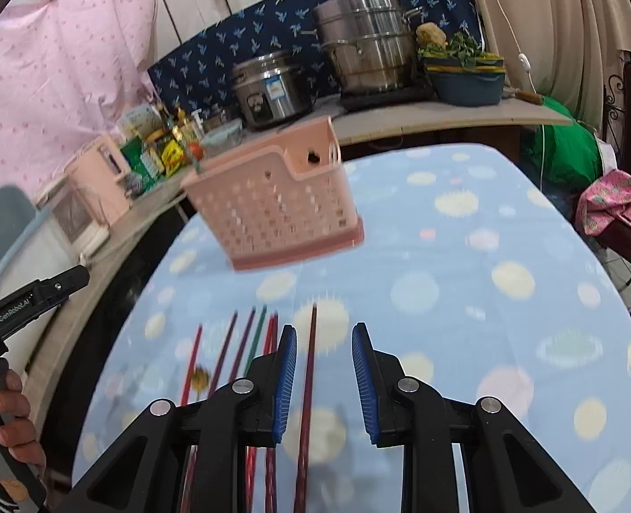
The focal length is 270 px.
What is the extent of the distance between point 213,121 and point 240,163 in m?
0.903

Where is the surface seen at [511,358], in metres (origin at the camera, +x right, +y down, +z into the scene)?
(0.155, 0.079, 0.166)

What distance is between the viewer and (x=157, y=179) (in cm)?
80.0

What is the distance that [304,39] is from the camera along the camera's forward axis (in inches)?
33.16

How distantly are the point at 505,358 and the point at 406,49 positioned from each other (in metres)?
0.796

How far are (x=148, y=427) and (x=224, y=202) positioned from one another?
0.902ft

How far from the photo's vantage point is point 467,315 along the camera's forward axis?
0.210m

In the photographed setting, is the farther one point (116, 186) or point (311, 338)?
point (116, 186)

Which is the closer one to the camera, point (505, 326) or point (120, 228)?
point (505, 326)

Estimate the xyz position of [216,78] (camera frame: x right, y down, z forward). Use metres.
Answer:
(-0.441, -0.790, 0.975)

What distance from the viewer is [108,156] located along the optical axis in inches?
23.50

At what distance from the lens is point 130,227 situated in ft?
1.751

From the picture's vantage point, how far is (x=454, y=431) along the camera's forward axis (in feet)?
0.196

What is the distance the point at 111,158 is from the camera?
0.604 metres

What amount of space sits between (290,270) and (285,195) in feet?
0.311

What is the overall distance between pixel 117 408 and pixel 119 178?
64.6cm

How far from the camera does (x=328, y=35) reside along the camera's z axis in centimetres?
60.1

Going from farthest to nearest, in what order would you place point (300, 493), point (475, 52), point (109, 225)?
point (109, 225) → point (475, 52) → point (300, 493)

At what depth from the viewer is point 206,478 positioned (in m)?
0.041

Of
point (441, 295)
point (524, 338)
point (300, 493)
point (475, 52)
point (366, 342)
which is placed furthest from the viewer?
point (475, 52)

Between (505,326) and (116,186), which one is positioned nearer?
(505,326)

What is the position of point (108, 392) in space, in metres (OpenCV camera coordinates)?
(-0.300, 0.190, 0.274)

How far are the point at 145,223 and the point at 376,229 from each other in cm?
46.3
